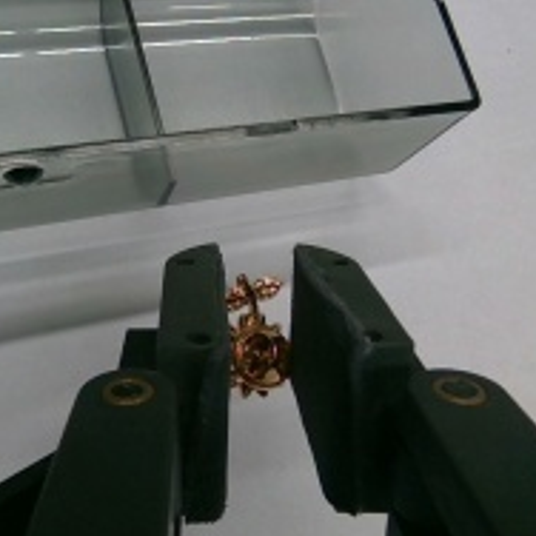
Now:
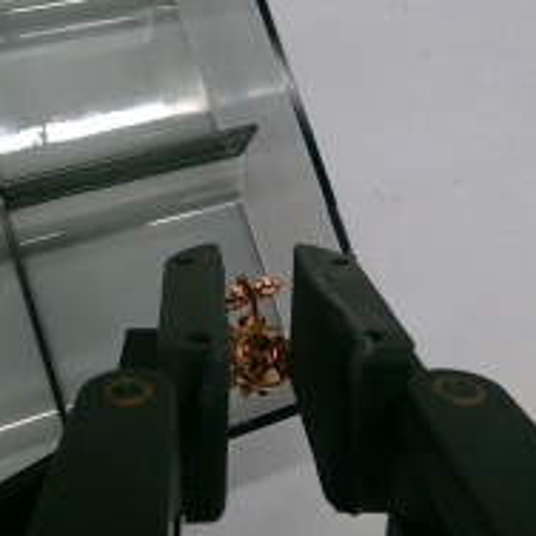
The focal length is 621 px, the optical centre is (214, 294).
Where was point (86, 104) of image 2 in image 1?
out of view
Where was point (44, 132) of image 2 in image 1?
out of view
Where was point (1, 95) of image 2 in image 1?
out of view
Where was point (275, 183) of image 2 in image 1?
out of view
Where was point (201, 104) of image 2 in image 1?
out of view
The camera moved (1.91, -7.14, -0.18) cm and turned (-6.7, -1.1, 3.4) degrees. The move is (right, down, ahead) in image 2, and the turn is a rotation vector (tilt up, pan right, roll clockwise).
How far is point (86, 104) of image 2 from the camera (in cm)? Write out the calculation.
Match in image 1: out of view, so can't triangulate
Depth ≈ 16.1 cm
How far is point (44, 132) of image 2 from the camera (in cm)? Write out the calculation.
Match in image 1: out of view, so can't triangulate
Depth ≈ 15.7 cm
